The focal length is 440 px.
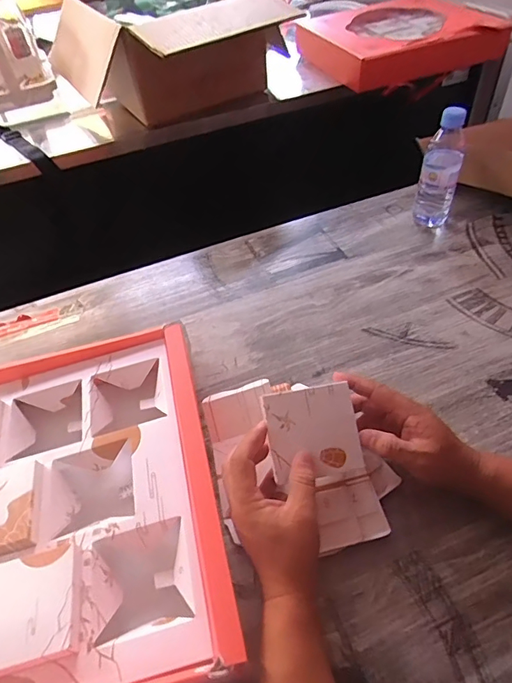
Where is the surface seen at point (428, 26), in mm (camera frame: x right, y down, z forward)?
(403, -736, 1038)

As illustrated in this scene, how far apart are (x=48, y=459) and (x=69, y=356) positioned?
0.135m

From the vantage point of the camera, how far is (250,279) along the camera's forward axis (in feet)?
2.327

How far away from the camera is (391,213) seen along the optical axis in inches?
31.22

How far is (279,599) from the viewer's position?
351 millimetres

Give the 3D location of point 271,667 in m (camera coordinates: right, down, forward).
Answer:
(0.012, 0.241, 0.328)

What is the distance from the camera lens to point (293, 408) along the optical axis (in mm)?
423

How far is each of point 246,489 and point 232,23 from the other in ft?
2.689

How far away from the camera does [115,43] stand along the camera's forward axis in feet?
2.732

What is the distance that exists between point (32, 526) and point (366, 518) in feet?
1.073

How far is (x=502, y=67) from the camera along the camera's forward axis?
98.7 cm

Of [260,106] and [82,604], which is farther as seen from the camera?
[260,106]

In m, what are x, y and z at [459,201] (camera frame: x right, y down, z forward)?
(0.361, -0.249, 0.788)

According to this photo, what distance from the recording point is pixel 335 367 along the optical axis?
584 millimetres

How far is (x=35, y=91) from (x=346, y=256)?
88.5cm

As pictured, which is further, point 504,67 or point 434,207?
point 504,67

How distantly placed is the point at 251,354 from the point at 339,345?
0.395 feet

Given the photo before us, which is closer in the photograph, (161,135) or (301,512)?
(301,512)

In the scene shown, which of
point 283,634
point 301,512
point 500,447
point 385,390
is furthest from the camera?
point 500,447

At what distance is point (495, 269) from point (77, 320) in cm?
64.9

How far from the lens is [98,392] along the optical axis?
0.548 m

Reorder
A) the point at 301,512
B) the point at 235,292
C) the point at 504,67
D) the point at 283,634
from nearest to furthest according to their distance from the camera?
the point at 283,634, the point at 301,512, the point at 235,292, the point at 504,67

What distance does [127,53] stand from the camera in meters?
0.851
